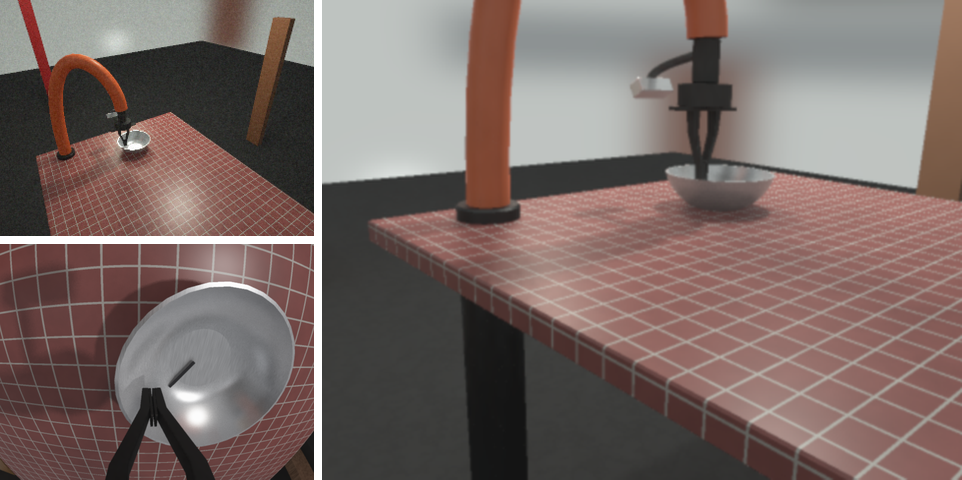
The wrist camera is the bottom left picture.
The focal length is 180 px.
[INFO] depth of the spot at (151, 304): 16.4 cm
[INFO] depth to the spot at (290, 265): 14.6 cm
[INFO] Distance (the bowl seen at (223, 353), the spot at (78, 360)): 16.1 cm
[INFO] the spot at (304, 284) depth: 15.7 cm
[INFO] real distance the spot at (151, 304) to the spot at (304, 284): 19.5 cm
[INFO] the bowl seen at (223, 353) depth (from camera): 19.1 cm
